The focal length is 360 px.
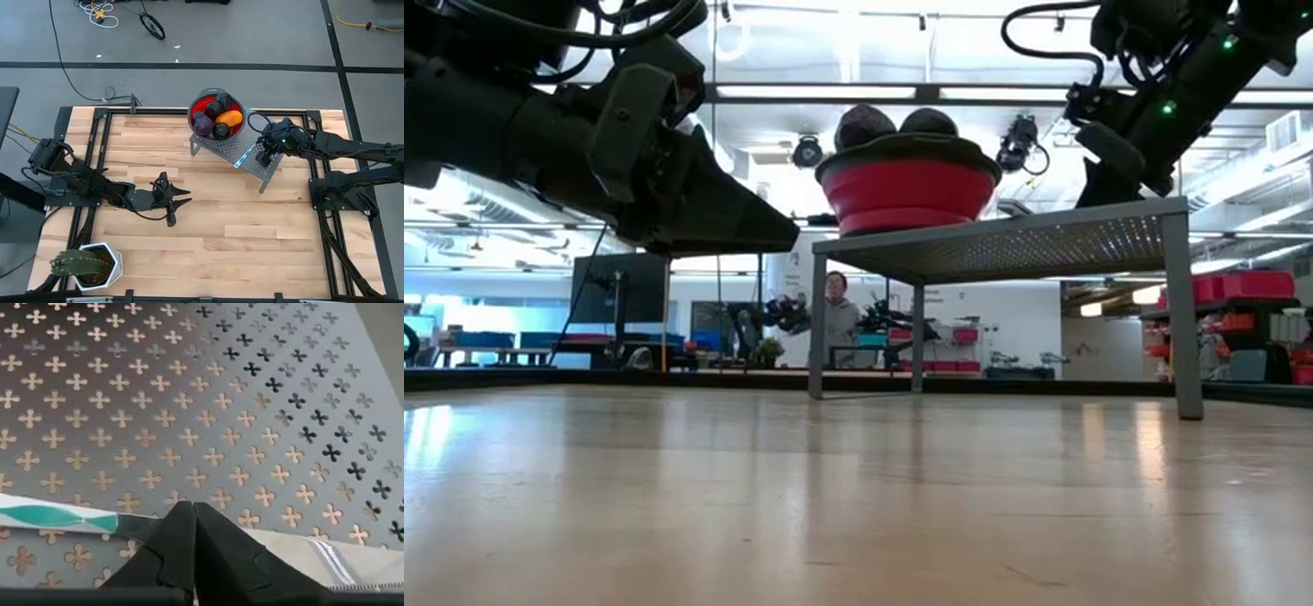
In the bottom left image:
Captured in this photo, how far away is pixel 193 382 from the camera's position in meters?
0.147

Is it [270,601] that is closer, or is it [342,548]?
[270,601]

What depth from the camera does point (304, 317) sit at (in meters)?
0.186

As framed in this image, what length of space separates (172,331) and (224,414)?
46 millimetres

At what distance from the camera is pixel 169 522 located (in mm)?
88

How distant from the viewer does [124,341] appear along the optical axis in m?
0.148

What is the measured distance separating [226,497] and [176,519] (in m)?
0.040

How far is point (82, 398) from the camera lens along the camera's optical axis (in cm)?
13.0

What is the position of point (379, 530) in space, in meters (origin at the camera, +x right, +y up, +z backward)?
(0.064, -0.028, -0.140)

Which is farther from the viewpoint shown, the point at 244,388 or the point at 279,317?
the point at 279,317

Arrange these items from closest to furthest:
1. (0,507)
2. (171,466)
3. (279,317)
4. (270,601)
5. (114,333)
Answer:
(270,601) < (0,507) < (171,466) < (114,333) < (279,317)

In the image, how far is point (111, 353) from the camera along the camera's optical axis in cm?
14.3

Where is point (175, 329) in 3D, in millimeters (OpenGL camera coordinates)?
(-12, 55, -159)

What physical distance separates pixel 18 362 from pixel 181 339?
0.221 feet

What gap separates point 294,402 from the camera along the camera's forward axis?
0.156m

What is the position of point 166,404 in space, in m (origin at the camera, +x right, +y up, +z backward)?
(-0.014, 0.019, -0.138)

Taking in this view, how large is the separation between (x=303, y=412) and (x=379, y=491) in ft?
0.137

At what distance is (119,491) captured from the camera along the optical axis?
0.118m

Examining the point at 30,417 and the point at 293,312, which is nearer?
the point at 30,417

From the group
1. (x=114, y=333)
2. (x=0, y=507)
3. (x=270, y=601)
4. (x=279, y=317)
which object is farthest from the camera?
(x=279, y=317)

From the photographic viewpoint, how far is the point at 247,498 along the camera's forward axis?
0.129 metres

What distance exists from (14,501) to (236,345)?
0.111m

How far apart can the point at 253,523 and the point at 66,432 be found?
7.1 cm
